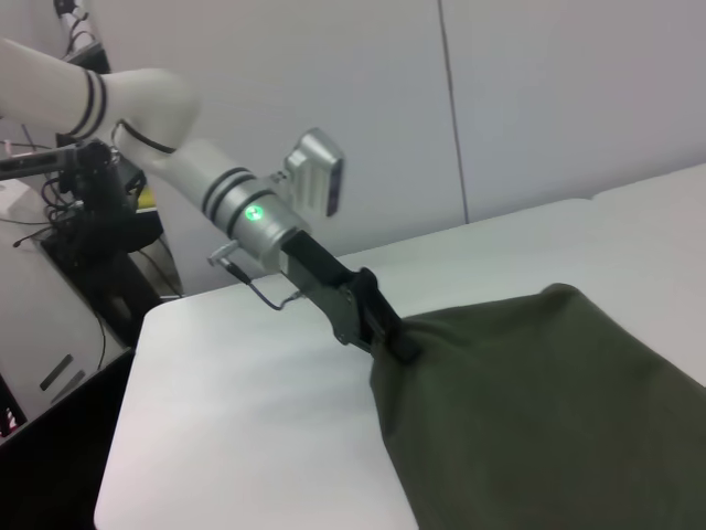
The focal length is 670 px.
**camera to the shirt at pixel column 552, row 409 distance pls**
Approx. 49.0 cm

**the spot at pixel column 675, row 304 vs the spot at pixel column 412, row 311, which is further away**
The spot at pixel column 412, row 311

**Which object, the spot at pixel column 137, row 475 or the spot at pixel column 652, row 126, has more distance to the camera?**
The spot at pixel column 652, row 126

